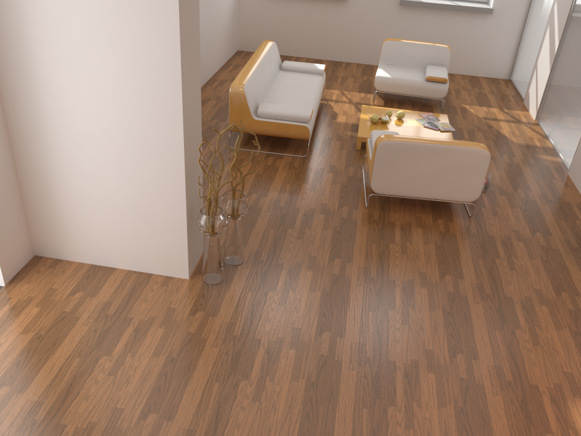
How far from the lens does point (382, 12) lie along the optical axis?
8254 millimetres

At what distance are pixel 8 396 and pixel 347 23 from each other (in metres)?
7.22

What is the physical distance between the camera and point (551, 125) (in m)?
6.36

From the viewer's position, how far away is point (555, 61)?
6498 millimetres

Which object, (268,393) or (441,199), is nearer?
(268,393)

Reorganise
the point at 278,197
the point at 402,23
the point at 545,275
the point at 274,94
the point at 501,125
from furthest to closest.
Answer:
the point at 402,23, the point at 501,125, the point at 274,94, the point at 278,197, the point at 545,275

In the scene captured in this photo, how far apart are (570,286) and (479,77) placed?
531 cm

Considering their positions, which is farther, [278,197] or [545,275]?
[278,197]

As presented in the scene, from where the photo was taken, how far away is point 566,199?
5.11m

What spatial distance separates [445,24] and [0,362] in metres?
7.48

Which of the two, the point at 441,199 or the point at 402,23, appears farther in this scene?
the point at 402,23

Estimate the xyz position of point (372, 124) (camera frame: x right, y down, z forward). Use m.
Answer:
(0.89, -1.02, 6.01)

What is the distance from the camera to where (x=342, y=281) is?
3.80 metres

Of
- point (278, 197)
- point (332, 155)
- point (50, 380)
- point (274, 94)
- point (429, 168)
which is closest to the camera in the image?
point (50, 380)

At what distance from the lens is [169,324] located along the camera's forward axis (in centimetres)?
332

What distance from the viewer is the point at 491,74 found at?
8453mm

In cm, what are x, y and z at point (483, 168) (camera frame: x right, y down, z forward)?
(154, -40, 440)

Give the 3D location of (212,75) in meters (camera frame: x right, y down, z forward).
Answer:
(-1.08, -1.99, 7.63)

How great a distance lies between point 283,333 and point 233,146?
277cm

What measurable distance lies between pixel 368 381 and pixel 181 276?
1446 millimetres

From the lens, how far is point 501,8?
797 cm

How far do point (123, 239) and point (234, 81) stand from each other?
2341 mm

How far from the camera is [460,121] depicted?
6.72m
